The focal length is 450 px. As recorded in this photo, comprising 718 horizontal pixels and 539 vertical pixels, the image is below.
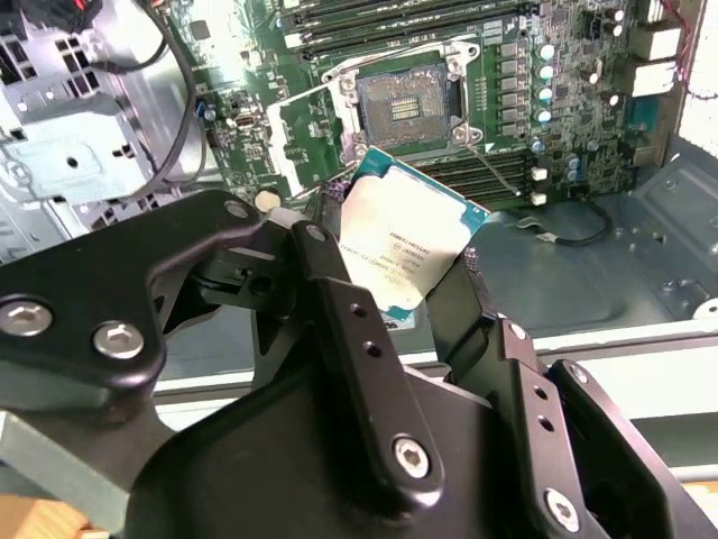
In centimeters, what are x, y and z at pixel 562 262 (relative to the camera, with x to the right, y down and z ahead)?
(13.3, -0.3, 28.8)

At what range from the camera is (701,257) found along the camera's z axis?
0.225 m

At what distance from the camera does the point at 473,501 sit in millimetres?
70

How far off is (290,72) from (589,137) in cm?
21.3

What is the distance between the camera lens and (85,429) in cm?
6.0

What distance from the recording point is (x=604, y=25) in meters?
0.267

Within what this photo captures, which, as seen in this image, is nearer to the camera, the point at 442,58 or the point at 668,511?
the point at 668,511

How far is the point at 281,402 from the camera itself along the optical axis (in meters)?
0.069

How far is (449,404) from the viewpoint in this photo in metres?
0.088

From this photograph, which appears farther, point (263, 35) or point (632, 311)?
point (263, 35)

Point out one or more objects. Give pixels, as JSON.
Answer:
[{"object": "thin wire lever", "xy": [494, 170]}]

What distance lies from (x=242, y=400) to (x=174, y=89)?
1.015ft

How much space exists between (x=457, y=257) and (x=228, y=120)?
0.746 feet

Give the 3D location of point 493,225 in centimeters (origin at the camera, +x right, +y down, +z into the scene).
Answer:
(10.5, -3.2, 34.4)

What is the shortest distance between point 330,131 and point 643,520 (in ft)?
0.931

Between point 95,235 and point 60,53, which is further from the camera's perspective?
point 60,53

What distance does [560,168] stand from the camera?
0.325 metres

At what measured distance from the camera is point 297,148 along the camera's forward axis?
323mm
